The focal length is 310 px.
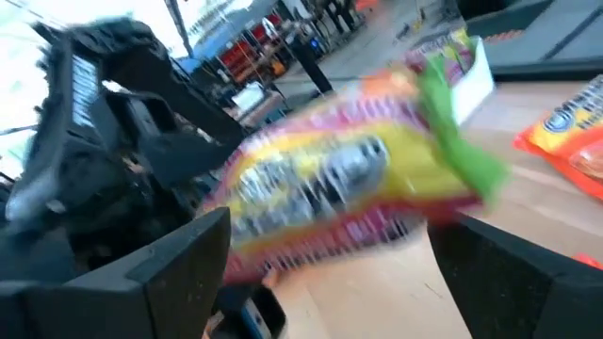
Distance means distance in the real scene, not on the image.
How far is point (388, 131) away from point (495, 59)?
259.3 cm

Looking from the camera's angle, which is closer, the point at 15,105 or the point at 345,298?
the point at 345,298

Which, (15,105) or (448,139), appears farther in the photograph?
(15,105)

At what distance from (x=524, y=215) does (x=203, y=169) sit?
30.3 centimetres

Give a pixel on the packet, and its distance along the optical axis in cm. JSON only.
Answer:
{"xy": [349, 184], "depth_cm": 9.5}

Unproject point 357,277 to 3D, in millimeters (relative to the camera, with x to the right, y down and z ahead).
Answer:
(70, 133, 377)

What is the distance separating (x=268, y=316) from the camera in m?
0.20

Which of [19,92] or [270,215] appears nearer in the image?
[270,215]

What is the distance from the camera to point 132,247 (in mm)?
171

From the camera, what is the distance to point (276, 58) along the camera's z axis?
4.65 metres

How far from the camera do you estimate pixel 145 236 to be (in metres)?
0.17

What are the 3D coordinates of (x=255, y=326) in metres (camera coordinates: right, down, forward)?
(-0.026, 0.094, 0.182)

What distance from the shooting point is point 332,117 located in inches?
4.67

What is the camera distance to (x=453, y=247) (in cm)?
9.4

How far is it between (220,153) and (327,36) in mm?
5231

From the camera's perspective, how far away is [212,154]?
0.564 ft

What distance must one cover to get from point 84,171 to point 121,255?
9.2cm

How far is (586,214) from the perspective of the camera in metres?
0.26
